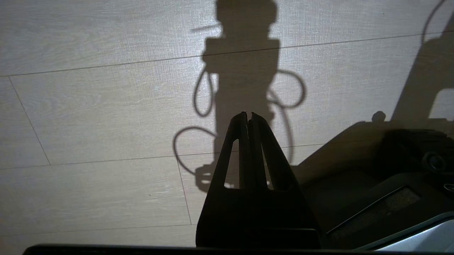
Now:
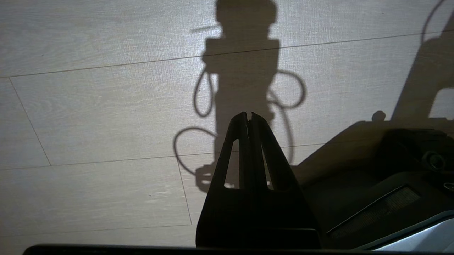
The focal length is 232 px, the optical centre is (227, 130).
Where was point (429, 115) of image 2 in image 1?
[429, 116]
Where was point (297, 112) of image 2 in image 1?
[297, 112]
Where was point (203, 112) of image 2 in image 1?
[203, 111]
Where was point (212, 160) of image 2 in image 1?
[212, 160]
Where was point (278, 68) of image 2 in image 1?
[279, 68]
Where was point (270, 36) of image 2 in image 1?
[270, 36]
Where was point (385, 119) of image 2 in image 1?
[385, 119]
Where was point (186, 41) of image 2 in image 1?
[186, 40]
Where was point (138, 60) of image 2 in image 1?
[138, 60]
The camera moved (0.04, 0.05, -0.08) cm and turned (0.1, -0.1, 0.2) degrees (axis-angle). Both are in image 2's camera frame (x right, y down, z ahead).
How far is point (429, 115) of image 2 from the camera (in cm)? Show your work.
In image 1: (429, 116)
Lens distortion: small
Corrected for the turn = (429, 116) rotated by (-0.1, 0.1, -0.2) degrees = (430, 116)
Disparity in x = 430 - 429 = 1 px, too small to triangulate
Depth by eye ~ 44.6 cm
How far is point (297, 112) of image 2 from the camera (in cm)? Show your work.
In image 1: (297, 112)
Lens distortion: small
Corrected for the turn = (297, 112) rotated by (-0.1, 0.1, -0.2) degrees = (297, 112)
Disparity in x = 297 - 297 = 0 px, too small to triangulate
Depth by eye ~ 44.9 cm
